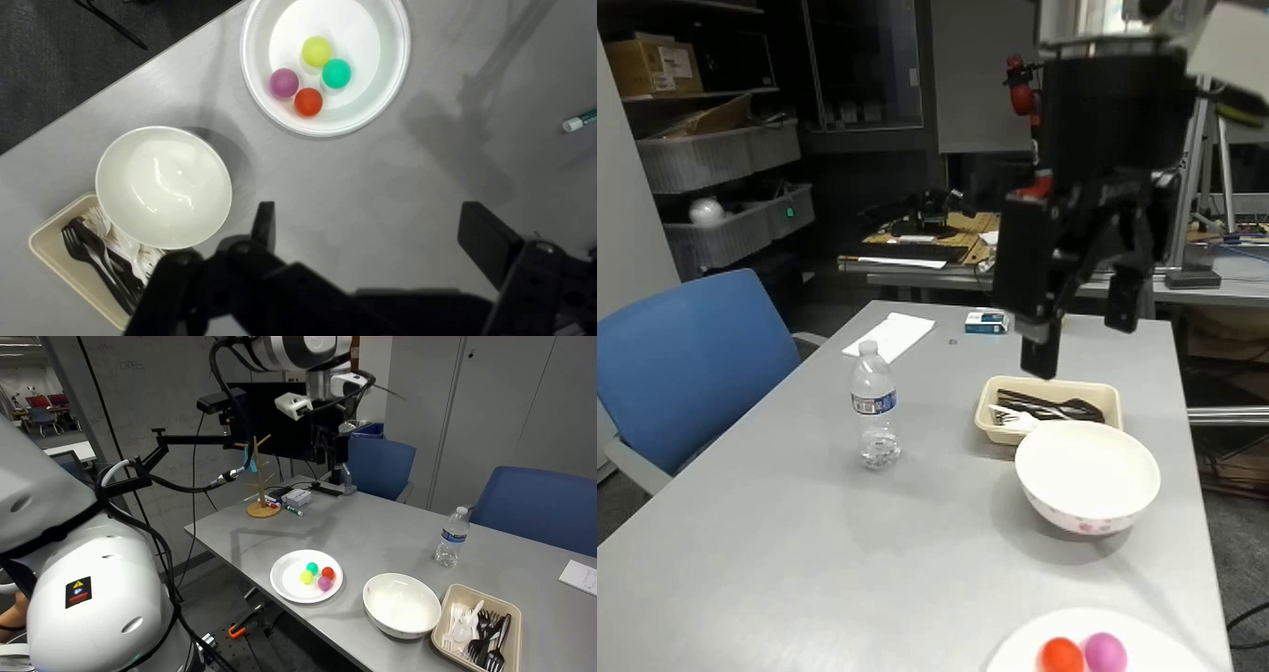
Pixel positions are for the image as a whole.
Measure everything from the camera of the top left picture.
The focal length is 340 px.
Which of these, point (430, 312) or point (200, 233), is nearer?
point (430, 312)

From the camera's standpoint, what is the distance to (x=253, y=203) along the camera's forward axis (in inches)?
21.51

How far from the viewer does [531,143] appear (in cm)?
53.1

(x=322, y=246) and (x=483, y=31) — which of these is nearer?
(x=483, y=31)

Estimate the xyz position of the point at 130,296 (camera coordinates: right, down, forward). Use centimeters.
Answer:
(-27.8, 20.8, 56.4)

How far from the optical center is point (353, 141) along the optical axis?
518mm

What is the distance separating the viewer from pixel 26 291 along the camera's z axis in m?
0.58

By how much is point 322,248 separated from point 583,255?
0.46m

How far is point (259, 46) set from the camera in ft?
1.51

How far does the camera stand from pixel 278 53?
18.52 inches

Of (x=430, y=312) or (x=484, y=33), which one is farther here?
(x=484, y=33)

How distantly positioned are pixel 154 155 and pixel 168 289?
0.44 meters

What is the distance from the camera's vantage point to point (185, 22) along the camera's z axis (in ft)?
3.77

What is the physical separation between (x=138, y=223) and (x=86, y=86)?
0.95 meters

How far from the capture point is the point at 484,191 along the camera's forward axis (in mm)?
556

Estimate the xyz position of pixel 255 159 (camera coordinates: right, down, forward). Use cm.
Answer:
(-6.7, -1.6, 52.2)

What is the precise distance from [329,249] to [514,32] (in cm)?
42.2
